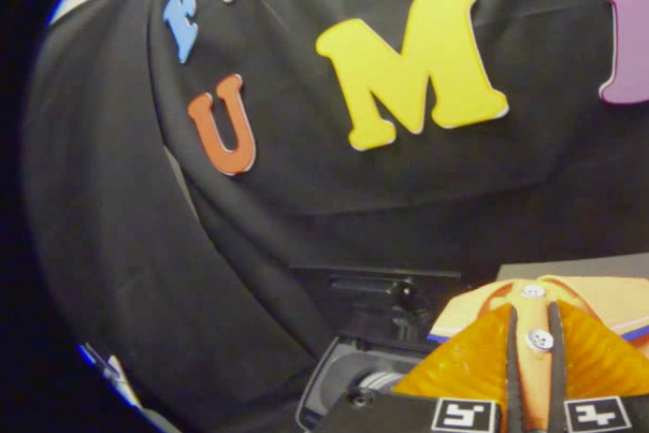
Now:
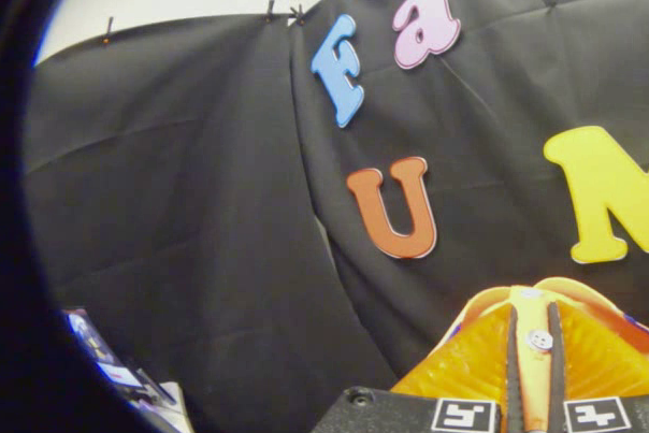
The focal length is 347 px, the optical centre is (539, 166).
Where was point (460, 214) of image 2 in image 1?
[269, 121]
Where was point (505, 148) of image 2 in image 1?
[294, 52]
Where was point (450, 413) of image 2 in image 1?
on the gripper
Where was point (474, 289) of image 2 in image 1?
[289, 191]
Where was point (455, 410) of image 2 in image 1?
on the gripper
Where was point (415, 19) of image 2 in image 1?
out of view
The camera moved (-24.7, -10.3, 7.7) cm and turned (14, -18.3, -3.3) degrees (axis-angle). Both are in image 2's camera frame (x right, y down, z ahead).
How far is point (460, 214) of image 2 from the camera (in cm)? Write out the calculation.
Same point in image 1: (269, 121)
Lens distortion: too large to triangulate
Depth by eye ~ 76.0 cm
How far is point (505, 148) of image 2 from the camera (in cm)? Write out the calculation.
Same point in image 1: (294, 52)
Lens distortion: too large to triangulate
Depth by eye ~ 69.2 cm
